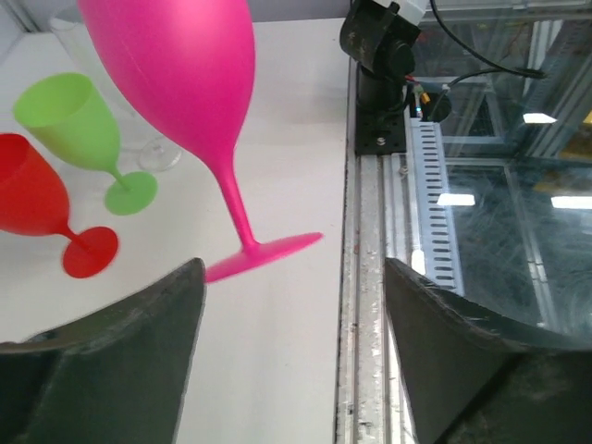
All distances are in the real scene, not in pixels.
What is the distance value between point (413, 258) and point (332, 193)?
13.0 centimetres

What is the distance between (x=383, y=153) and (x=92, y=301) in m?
0.411

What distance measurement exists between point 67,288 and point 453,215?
1.563ft

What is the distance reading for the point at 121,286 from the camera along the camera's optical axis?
16.91 inches

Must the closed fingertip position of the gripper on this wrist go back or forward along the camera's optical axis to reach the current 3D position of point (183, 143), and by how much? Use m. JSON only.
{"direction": "forward", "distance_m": 0.019}

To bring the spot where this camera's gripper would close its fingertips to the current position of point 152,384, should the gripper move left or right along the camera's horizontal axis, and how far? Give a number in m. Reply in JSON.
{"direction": "left", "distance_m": 0.036}

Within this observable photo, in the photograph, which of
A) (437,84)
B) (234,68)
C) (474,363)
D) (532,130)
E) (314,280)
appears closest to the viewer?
(474,363)

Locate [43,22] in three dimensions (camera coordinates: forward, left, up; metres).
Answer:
(0.802, 0.576, 0.450)

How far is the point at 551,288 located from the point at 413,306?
0.353 meters

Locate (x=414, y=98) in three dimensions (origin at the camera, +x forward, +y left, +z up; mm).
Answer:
(537, -174, 186)

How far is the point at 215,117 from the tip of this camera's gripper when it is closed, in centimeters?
7.4

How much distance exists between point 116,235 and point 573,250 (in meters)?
0.548

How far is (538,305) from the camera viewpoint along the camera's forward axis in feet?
1.201

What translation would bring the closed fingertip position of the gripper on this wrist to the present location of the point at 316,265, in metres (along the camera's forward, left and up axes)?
(0.269, -0.023, -0.030)

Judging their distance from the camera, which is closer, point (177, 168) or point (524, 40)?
point (177, 168)

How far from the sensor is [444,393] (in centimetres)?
8.8

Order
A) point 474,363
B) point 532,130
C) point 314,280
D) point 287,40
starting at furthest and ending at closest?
point 287,40 → point 532,130 → point 314,280 → point 474,363

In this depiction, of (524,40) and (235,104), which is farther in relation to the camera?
(524,40)

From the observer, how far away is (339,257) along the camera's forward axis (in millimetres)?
420

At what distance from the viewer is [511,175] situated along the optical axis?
0.453 meters

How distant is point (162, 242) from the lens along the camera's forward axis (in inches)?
17.96

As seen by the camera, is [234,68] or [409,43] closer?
[234,68]

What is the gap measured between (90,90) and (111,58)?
11.10 inches

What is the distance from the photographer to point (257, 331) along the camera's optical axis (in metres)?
0.385

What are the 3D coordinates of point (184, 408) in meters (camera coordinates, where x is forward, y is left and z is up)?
(0.352, 0.113, -0.183)

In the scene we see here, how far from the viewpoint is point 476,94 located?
1.750ft

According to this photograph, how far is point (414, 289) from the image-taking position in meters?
0.108
